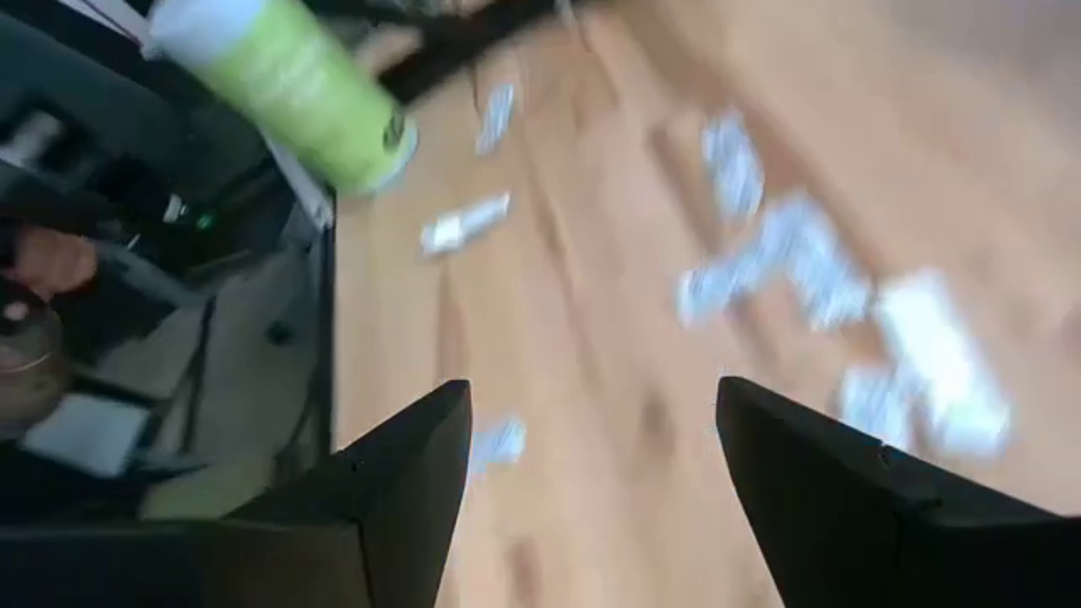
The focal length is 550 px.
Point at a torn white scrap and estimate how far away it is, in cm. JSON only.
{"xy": [463, 225], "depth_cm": 47.2}
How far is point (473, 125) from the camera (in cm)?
53.8
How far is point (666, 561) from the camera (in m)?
0.287
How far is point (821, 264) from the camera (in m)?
0.317
